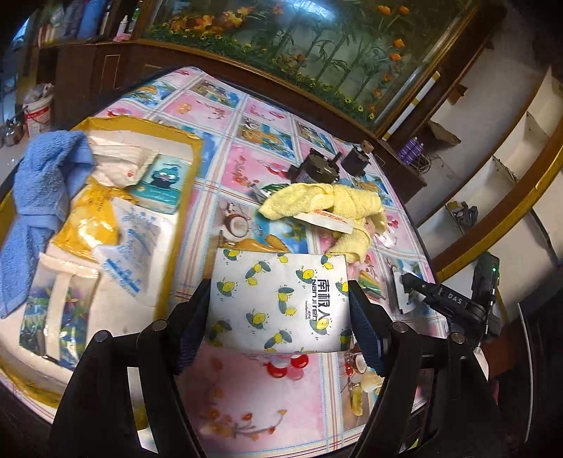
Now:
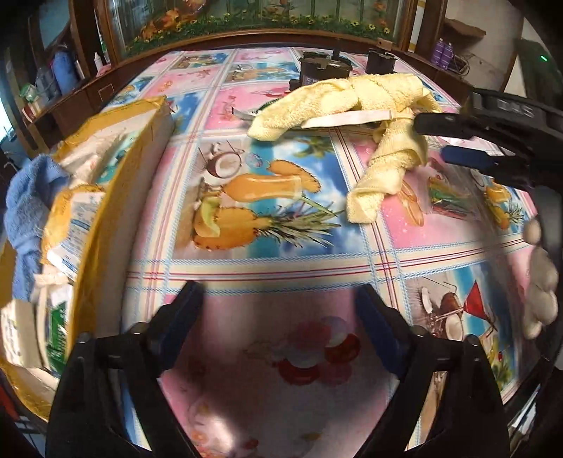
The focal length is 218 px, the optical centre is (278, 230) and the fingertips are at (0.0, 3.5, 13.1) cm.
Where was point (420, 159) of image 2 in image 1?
[360, 259]
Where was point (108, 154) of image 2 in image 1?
[144, 169]
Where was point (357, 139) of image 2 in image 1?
[322, 232]
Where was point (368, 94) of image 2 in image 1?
[342, 202]
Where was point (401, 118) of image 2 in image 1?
[357, 229]
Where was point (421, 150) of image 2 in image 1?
[362, 254]
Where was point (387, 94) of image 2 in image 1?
[354, 206]
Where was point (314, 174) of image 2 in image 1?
[292, 253]
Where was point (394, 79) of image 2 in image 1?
[363, 197]
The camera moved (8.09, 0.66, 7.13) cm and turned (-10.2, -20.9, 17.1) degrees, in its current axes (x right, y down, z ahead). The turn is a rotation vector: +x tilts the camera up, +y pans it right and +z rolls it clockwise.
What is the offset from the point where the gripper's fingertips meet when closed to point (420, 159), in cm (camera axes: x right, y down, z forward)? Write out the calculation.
Match in image 1: (360, 259)
Lens distortion: too large to triangulate
Depth by eye ≈ 14.6 cm
Right of the camera ≈ 11.8 cm
Down from the camera ≈ -5.9 cm
Offset = (right, down, depth) − fingertips = (11.8, -5.9, 14.6) − (0.0, 3.5, 13.1) = (11.8, -9.4, 1.5) cm
Between the fingers? no
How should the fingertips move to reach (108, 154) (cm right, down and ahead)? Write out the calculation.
Match in image 1: (144, 169)
Lens distortion: too large to triangulate
Depth by eye ≈ 15.3 cm
Right of the camera ≈ -16.6 cm
Down from the camera ≈ -7.4 cm
Offset = (right, down, depth) − fingertips = (-16.6, -7.4, 15.3) − (0.0, 3.5, 13.1) = (-16.6, -10.9, 2.2) cm
Between the fingers? no
